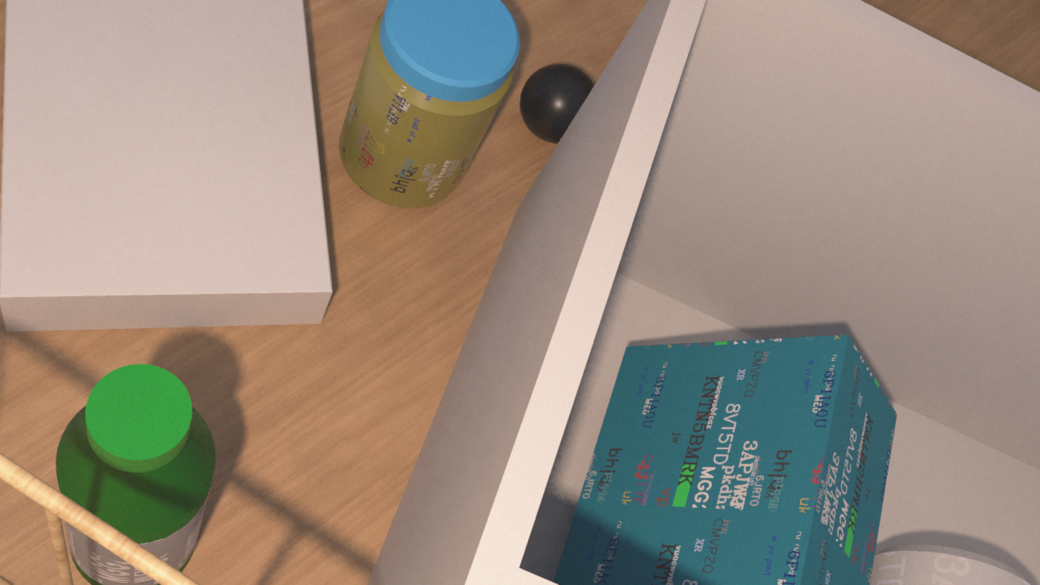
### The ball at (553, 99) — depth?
Roughly 0.586 metres

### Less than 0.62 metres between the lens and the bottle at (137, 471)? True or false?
True

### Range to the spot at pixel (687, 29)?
Roughly 0.382 metres

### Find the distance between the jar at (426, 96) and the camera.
Roughly 0.491 metres

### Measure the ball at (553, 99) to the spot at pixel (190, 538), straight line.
Roughly 0.291 metres

